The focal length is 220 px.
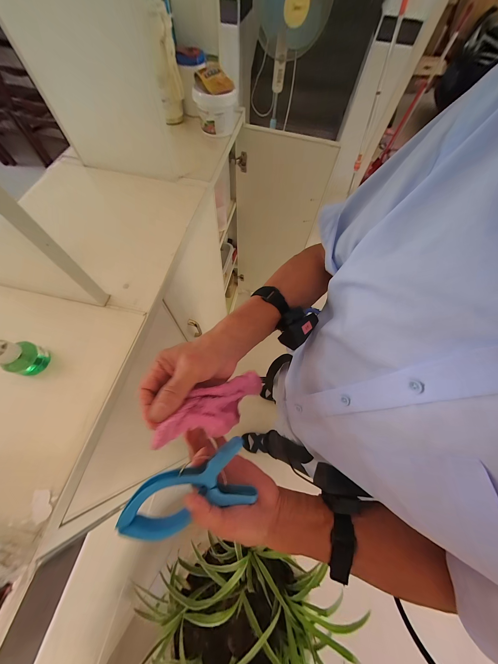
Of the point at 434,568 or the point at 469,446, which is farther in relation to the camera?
the point at 434,568

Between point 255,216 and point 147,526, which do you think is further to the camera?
point 255,216

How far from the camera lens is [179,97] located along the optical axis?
560 mm

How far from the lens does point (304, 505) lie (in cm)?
27.6

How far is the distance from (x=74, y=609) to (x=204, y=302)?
87.2 cm

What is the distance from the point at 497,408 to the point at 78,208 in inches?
32.77

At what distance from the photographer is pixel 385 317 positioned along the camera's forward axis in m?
0.197

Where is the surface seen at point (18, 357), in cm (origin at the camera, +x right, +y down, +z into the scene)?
(-32.3, 3.6, 30.3)

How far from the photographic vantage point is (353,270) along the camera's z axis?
245 mm

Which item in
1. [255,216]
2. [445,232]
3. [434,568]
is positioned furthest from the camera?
[255,216]

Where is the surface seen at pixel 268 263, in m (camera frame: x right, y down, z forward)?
(0.126, -0.435, 1.374)

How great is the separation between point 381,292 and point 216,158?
30.93 inches

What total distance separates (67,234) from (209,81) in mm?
553

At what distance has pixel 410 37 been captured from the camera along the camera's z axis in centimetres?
145.6

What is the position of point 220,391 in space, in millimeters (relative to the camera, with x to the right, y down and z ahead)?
(-34, 71, 256)

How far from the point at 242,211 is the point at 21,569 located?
45.08 inches

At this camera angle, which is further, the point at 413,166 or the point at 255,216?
the point at 255,216

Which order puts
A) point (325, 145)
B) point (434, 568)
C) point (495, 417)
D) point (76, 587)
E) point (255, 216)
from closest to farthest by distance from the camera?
1. point (495, 417)
2. point (434, 568)
3. point (76, 587)
4. point (325, 145)
5. point (255, 216)

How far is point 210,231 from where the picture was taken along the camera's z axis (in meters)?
0.693

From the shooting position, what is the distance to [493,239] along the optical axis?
143 millimetres

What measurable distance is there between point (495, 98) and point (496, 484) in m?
0.258

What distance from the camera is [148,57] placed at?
0.504 meters

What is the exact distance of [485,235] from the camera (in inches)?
5.77
